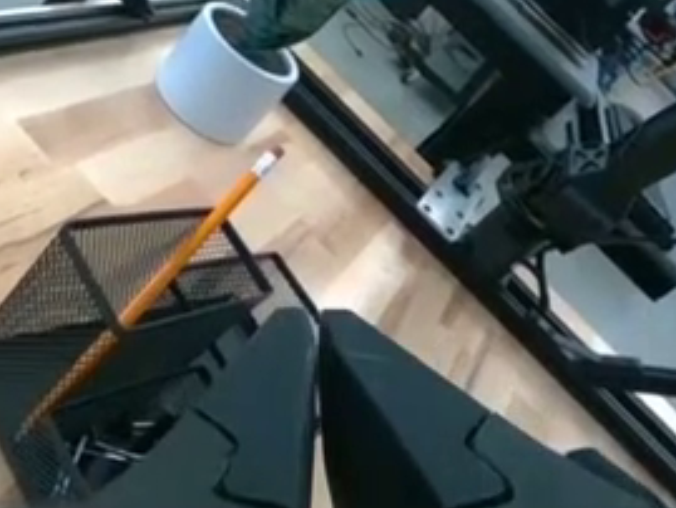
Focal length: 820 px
Camera distance of the spot at pixel [43, 461] (cm)? Roughly is fine. Leave out the unit. 34
For the spot at pixel [21, 212] and the spot at pixel [187, 8], which is farther from the camera? spot at pixel [187, 8]
How far off is the spot at pixel [513, 154] from whoever took this picture (cm)? Roughly is fine. Leave out the unit. 121
In the actual world, the spot at pixel [139, 403] is how far from the spot at pixel [513, 154] (cm)? Roughly is fine. Leave out the unit. 92
